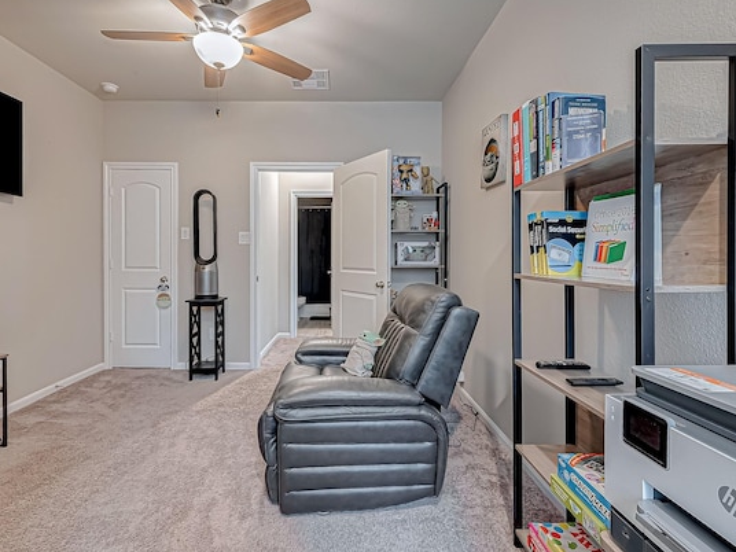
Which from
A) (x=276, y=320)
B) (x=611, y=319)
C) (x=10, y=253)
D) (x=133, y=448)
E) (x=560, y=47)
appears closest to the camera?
(x=611, y=319)

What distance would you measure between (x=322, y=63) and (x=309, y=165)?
3.52 ft

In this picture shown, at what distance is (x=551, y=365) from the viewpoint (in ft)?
5.33

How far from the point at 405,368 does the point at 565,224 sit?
0.90 meters

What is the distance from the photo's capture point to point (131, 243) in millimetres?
4204

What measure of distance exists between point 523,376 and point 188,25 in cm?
301

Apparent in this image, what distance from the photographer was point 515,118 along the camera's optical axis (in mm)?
1782

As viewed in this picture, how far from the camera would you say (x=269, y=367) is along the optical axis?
14.6 ft

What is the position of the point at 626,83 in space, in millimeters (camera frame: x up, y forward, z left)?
(668, 1578, -891)

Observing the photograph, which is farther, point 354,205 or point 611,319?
point 354,205

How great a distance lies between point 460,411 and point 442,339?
1.54m

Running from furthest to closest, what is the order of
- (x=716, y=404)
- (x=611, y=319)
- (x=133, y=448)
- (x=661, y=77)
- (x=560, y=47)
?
(x=133, y=448) → (x=560, y=47) → (x=611, y=319) → (x=661, y=77) → (x=716, y=404)

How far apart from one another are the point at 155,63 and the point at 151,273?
1932 mm

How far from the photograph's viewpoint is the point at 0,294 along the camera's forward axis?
2.88 metres

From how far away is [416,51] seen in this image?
3226 mm

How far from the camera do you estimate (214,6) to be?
2.25 metres

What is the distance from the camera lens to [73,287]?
12.2 ft

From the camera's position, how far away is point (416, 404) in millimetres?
1878

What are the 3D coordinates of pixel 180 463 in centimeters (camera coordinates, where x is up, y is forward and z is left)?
(-102, 233, 102)

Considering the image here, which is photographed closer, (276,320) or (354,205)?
(354,205)

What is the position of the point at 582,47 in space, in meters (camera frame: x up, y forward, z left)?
(0.94, 1.85, -0.87)

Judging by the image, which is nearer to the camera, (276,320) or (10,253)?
(10,253)

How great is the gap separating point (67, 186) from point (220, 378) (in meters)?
2.15
